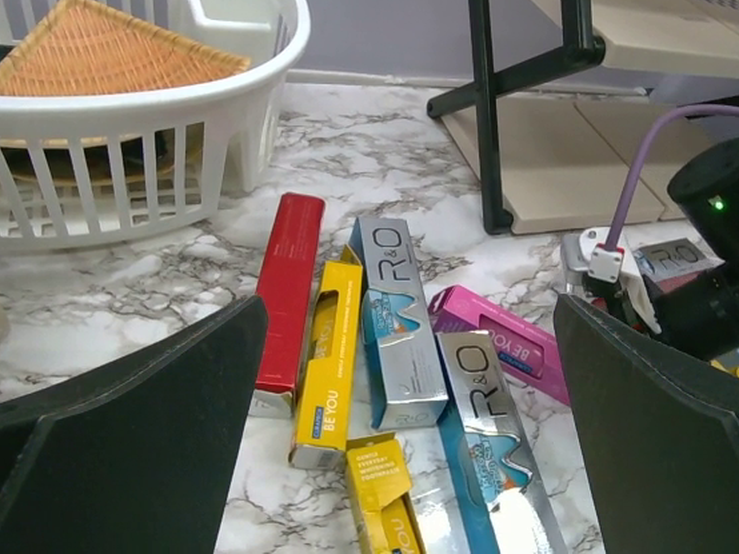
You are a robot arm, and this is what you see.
What's the real length of the yellow carton at (320,434), longest dimension? Report lengths in m. Use a full sentence. The overall length of the yellow carton at (320,434) works out to 0.161 m.
Not the length, the width: how wide is the yellow carton at (320,434)? Report lengths in m. Use a full sentence. In reality, the yellow carton at (320,434) is 0.035 m wide.
How far from the camera would you say the basket at (130,160) is? Report lengths in m. Use a full sentence. The scene depth at the basket at (130,160) is 0.382 m.
So how far is the basket at (130,160) from the pink carton at (527,350)? Report lengths in m. Use a full sentence. distance from the basket at (130,160) to the pink carton at (527,350) is roughly 0.344 m
distance camera the pink carton at (527,350)
Report lengths in m. Use a full sentence. The pink carton at (527,350) is at a depth of 0.441 m.
